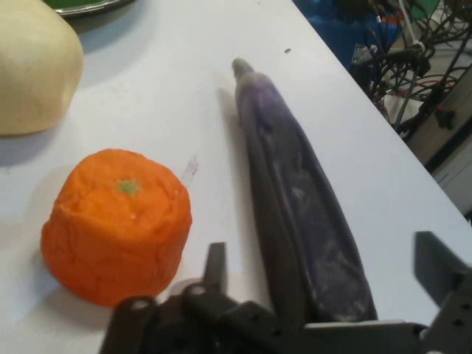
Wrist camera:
1. To hide the orange fruit at pixel column 117, row 222, which half of the photo should you cover, the right or left?
left
2. Answer false or true: the eggplant is to the left of the yellow fruit at pixel column 29, row 67.
false
3. If this image had been mistakenly mirrored left-to-right, on which side of the eggplant would the yellow fruit at pixel column 29, row 67 appear, left or right?
right
4. If the photo were rotated 90 degrees clockwise, which would be further right: the eggplant or the yellow fruit at pixel column 29, row 67?
the yellow fruit
